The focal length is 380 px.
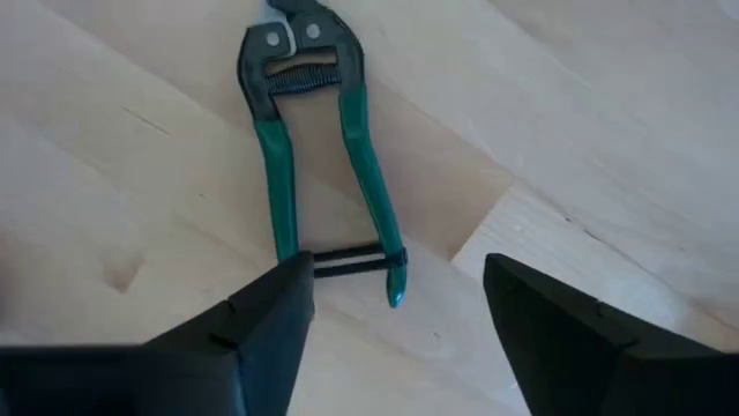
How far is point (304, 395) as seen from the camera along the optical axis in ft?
0.582

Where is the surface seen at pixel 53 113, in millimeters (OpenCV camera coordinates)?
(-122, -35, 144)

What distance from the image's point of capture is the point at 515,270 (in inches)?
3.60

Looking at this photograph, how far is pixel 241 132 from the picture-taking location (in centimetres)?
14.6

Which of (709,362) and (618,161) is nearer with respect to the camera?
(709,362)

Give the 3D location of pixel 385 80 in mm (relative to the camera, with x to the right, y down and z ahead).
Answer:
(6, -47, 141)

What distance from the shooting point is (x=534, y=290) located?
0.081m

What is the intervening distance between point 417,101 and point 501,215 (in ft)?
0.191

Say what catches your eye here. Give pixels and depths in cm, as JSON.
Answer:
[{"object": "pruning shears", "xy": [357, 136], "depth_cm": 13.8}]

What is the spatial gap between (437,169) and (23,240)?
176 millimetres

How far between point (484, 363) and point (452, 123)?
4.36 inches

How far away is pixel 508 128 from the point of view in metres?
0.145

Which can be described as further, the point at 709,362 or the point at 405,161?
the point at 405,161

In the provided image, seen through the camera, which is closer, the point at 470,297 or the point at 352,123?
the point at 352,123

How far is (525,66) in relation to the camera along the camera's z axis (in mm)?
140

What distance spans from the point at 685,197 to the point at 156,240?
8.68 inches

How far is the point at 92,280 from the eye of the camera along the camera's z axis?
16.2 cm

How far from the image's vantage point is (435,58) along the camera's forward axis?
0.456ft
